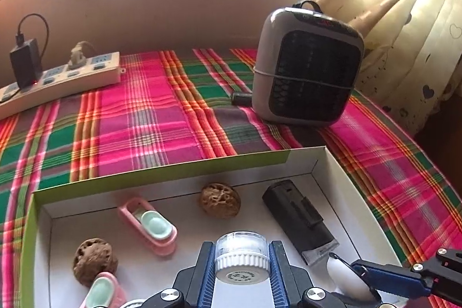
Q1. Determine the physical width of the white ribbed cap at (x=241, y=256). Reply in plain English.
A1. About 25 millimetres across.

Q2. How much is the distance from the grey fan heater at (x=309, y=65) to the white ribbed cap at (x=241, y=256)? Reply in plain English.
A2. Best guess: 198 millimetres.

Q3. The white ribbed cap at (x=241, y=256) is how far from the camera? Reply in plain English.
A3. Maybe 103 millimetres.

